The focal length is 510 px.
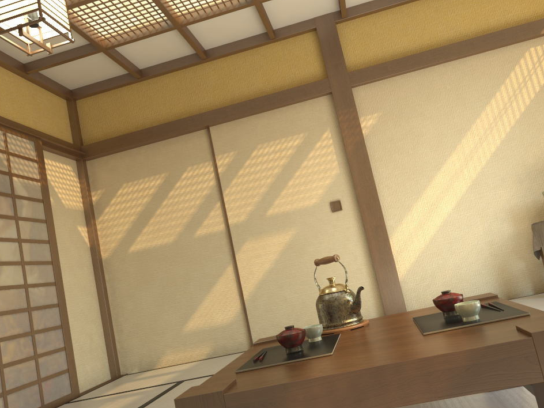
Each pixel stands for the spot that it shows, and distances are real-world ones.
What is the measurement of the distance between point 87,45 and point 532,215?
424 cm

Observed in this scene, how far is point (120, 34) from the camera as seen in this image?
448 cm

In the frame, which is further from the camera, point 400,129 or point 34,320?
point 400,129

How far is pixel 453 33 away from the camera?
4.79m

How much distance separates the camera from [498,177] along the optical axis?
15.0 feet

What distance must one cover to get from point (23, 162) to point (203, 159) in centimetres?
164

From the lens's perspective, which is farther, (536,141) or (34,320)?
(536,141)

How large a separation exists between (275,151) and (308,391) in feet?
12.8

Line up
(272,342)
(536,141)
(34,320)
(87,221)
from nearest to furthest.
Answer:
(272,342) < (34,320) < (536,141) < (87,221)

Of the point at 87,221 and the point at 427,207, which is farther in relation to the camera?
the point at 87,221

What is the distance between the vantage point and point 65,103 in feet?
17.8

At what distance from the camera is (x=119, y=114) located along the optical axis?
537 cm

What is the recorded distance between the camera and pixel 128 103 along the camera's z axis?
5.36 metres

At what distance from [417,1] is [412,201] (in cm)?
193

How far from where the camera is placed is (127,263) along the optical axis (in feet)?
17.1

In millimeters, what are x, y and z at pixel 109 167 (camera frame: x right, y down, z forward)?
(-1703, -377, 5365)

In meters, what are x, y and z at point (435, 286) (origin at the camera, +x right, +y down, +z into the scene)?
(1.48, 0.74, 4.59)

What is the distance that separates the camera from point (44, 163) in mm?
4581

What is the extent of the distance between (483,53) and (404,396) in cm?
431

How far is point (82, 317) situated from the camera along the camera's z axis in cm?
478

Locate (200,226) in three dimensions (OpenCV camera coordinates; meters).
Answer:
(-0.72, 0.22, 5.11)

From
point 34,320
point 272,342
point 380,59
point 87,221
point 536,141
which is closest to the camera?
point 272,342

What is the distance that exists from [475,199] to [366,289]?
1.27 m
